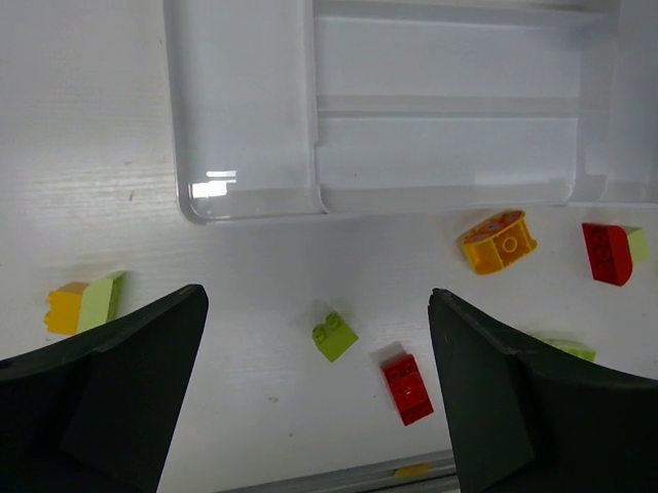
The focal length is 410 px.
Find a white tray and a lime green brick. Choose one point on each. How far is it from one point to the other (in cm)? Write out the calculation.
White tray: pixel (371, 107), depth ≈ 34.2 cm
Lime green brick: pixel (334, 336), depth ≈ 33.7 cm
Offset across the image ≈ 19.6 cm
Depth offset = 34.2 − 33.7 = 0.5 cm
Straight-line distance = √(offset across the image² + depth offset²) = √(19.6² + 0.5²) = 19.6 cm
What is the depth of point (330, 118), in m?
0.336
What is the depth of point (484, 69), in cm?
35.7
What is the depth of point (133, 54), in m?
0.303
